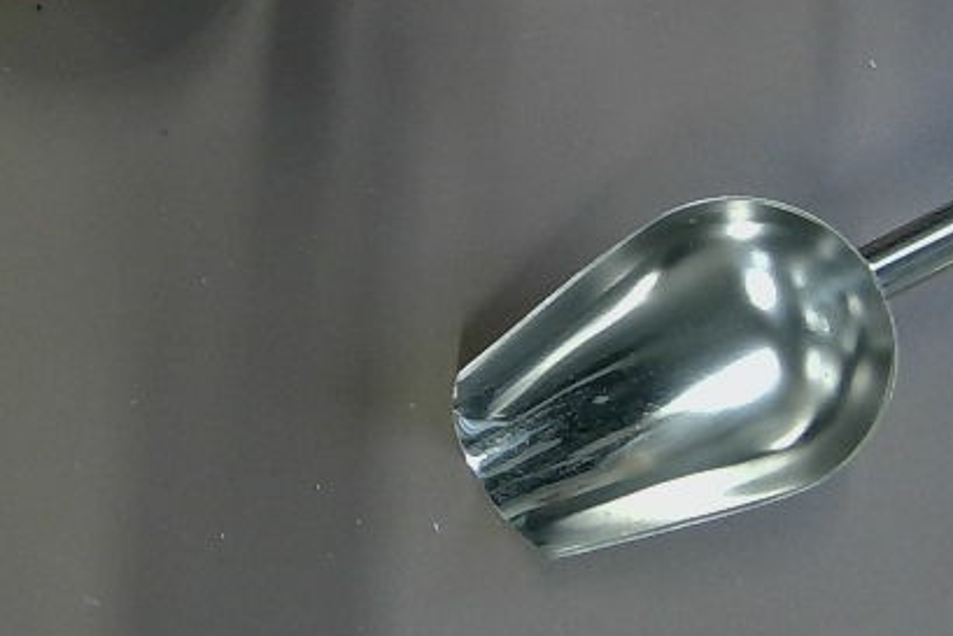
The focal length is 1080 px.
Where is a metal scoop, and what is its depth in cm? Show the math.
Position in the image: (704, 373)
Opposite edges: (786, 205), (857, 447)
Span in pixels = sqrt((857 - 786)**2 + (447 - 205)**2) = 252 px
Physical span ~ 7.9 cm
Distance = focal length * physical span / span in pixels = 1080 * 7.9 / 252 = 33.9 cm
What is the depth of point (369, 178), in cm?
38.6
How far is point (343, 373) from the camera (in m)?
0.38
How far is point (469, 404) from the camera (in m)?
0.37
